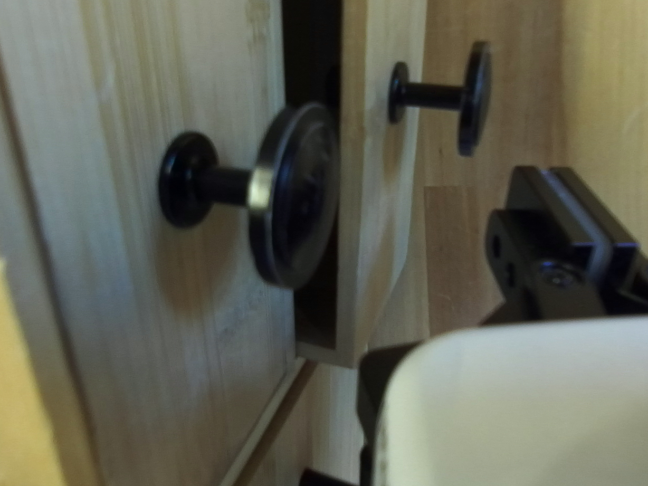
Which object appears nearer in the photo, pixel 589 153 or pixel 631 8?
pixel 631 8

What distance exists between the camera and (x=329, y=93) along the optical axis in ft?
0.431

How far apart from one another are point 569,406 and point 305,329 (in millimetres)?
106

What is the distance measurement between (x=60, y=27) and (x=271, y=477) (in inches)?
5.15

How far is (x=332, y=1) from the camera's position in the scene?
0.122 meters

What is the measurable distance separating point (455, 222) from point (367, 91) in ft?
0.332

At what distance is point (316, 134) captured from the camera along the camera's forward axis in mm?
87

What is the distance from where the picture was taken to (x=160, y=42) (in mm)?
85

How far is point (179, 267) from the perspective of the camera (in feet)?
0.330

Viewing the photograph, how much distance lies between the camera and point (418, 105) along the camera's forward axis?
0.157 meters

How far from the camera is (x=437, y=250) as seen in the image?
8.95 inches

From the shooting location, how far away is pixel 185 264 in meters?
0.103

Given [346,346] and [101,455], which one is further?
[346,346]

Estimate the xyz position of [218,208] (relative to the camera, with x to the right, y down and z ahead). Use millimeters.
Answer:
(-21, -7, 110)

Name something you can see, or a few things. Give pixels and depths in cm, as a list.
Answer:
- ajar drawer (378, 144): 14.9 cm

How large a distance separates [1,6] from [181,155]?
0.037 metres

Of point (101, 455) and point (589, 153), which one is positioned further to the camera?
point (589, 153)

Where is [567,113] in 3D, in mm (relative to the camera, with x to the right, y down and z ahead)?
(82, -44, 187)
